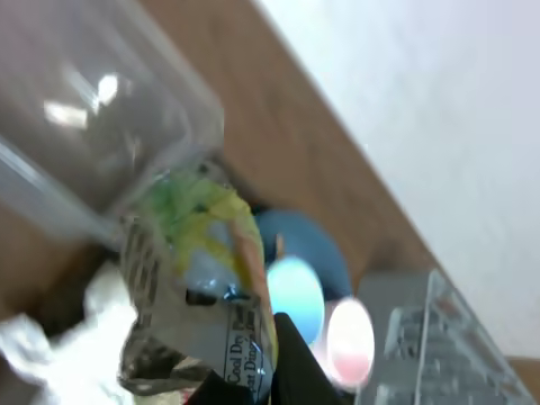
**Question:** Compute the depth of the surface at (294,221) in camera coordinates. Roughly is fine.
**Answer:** 38 centimetres.

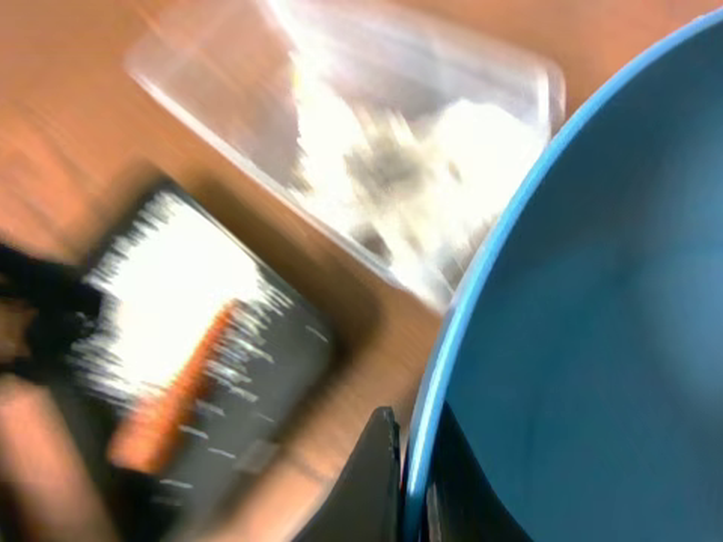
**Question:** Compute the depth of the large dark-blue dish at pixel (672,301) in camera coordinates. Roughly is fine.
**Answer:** 13 centimetres.

